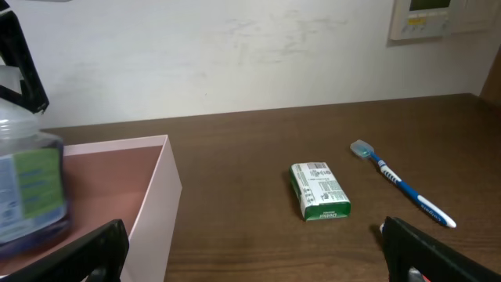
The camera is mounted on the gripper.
**Question:** Seen from the camera, would moving leftward make the gripper's sideways miss of the bottle at pixel [35, 220] worse?
**Answer:** No.

**Question:** Bucketing x into two bins where bin 0 is the right half, which does the bottle at pixel [35, 220] fall in, column 0 or column 1?
**Answer:** Column 1.

